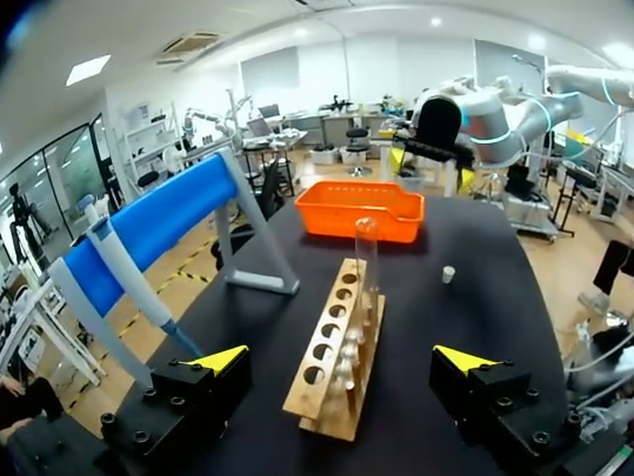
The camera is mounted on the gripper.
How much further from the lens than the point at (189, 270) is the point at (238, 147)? about 0.75 metres
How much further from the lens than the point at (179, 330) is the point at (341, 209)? about 0.31 metres
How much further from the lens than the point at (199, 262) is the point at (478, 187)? about 0.52 metres
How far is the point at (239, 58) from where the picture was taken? about 4.40 metres
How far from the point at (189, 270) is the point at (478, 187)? about 3.23 metres
